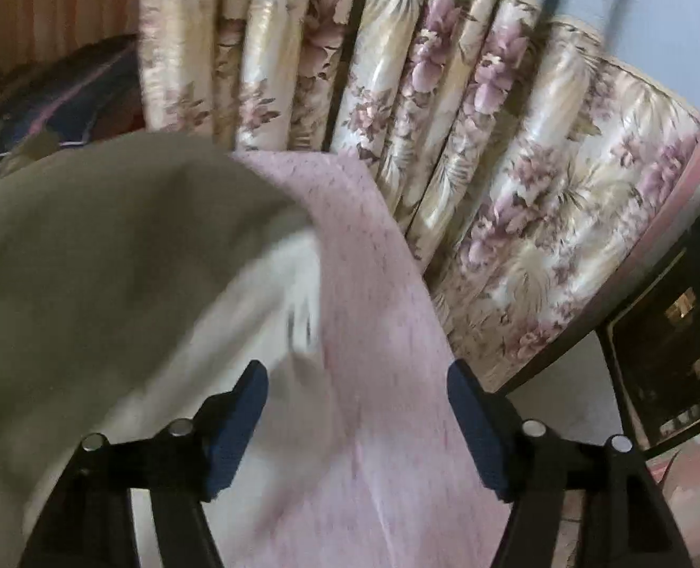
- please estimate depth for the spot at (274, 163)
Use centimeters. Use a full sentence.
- Relative to the camera, the spot at (274, 163) sits at a depth of 30.2 centimeters.
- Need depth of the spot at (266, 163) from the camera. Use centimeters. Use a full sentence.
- From where the picture was taken, the spot at (266, 163) is about 29.9 centimeters away.
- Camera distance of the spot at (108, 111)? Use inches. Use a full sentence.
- The spot at (108, 111) is at a depth of 33.0 inches.
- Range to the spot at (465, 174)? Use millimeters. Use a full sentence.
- The spot at (465, 174) has a depth from the camera of 367 millimeters.
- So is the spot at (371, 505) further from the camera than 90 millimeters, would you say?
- yes
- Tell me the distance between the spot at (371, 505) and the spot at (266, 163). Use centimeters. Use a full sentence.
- The actual distance between the spot at (371, 505) and the spot at (266, 163) is close to 29.5 centimeters.
